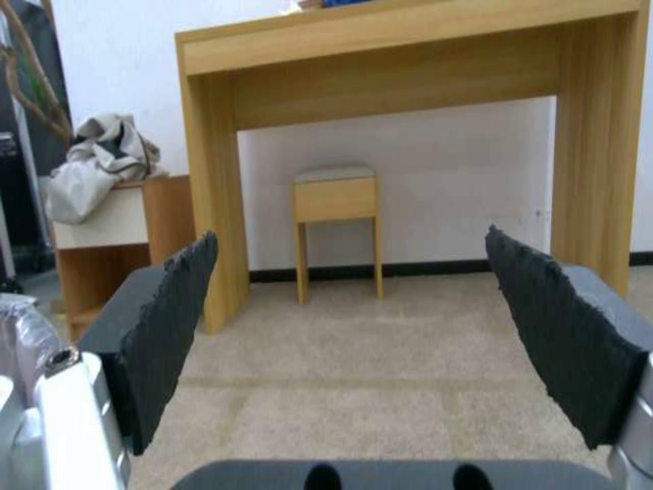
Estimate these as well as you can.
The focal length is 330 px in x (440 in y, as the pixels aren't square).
Estimate the distance from the camera to point (x=203, y=345).
approximately 44.4 inches
How far does the camera sit from point (x=603, y=131)?
approximately 40.3 inches
Depth estimate for point (x=141, y=189), please.
approximately 44.3 inches
If I drew a straight line from point (x=238, y=33) to point (x=141, y=189), how long would it be?
approximately 20.2 inches
